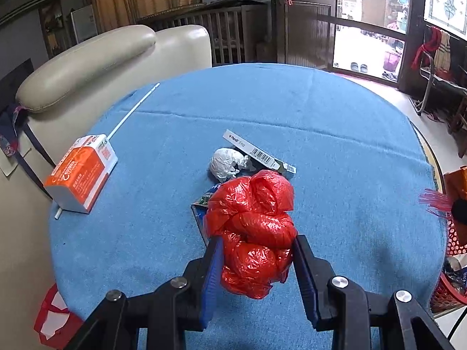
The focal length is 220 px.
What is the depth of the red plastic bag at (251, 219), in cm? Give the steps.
Actual size ≈ 6.5 cm
Edge pixels: (239, 177), (271, 283)
Size in the image = sqrt((271 - 239)^2 + (283 - 177)^2) = 111 px
Distance = focal length * actual size / size in the image = 220 * 6.5 / 111 = 12.9 cm
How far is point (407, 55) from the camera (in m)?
1.718
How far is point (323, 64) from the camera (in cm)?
221.5
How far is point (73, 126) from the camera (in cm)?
44.6
